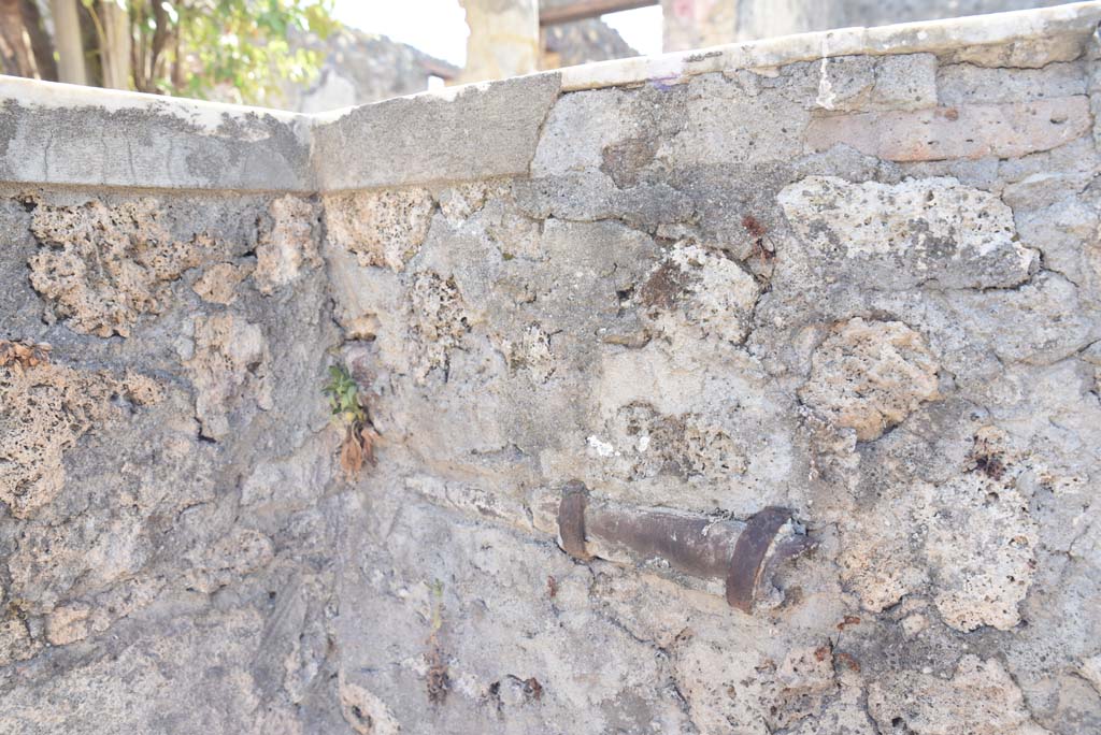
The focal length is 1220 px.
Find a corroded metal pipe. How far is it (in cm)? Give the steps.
Pixel: (684, 541)
Endpoints: (558, 520), (810, 549)
Apparent span = sqrt((810 - 558)**2 + (549 - 520)**2) = 254 px
True span ~ 27.1 cm
Distance from the camera = focal length * true span / apparent span = 1220 * 27.1 / 254 = 130.2 cm
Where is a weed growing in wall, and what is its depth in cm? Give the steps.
Pixel: (352, 420)
Endpoints: (338, 365), (358, 474)
Apparent span = sqrt((358 - 338)**2 + (474 - 365)**2) = 111 px
True span ~ 15.0 cm
Distance from the camera = focal length * true span / apparent span = 1220 * 15.0 / 111 = 164.9 cm
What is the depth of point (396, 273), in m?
1.557
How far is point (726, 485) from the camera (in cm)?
130.7
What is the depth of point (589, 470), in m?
1.406
